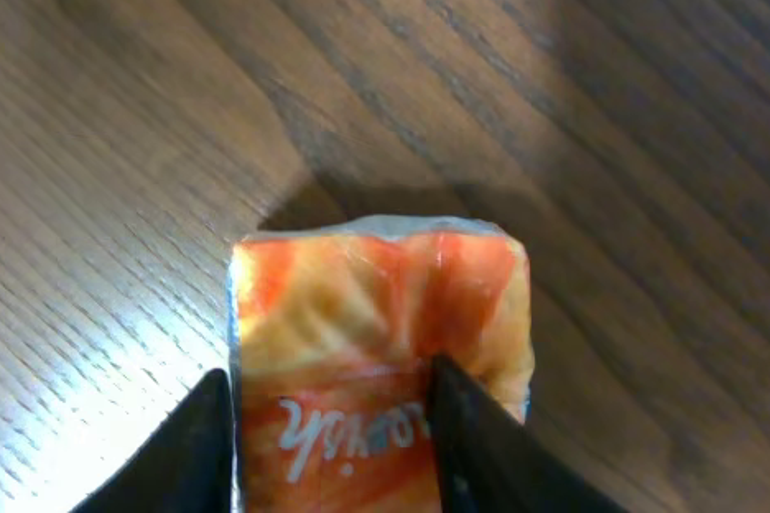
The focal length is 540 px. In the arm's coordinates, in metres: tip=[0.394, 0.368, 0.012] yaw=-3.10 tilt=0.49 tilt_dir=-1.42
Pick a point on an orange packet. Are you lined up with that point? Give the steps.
Orange packet: pixel (371, 293)
Spot straight below the gripper: (314, 410)
Error right in the picture ≈ 0.010 m
Error up in the picture ≈ 0.023 m
Picture right, in the arm's axes = (cos(yaw), sin(yaw)) = (cos(-3.10), sin(-3.10)) = (-0.999, -0.042)
Picture up, in the arm's axes = (-sin(yaw), cos(yaw)) = (0.042, -0.999)
Move = error right * picture right + error up * picture up = 0.010 * (-0.999, -0.042) + 0.023 * (0.042, -0.999) = (-0.009, -0.023) m
New position = tip + move = (0.394, 0.368) + (-0.009, -0.023) = (0.385, 0.345) m
Length of the move = sqrt((-0.009)^2 + (-0.023)^2) = 0.025 m
Lined up (within 0.02 m)? 0.025 >= 0.02, so no
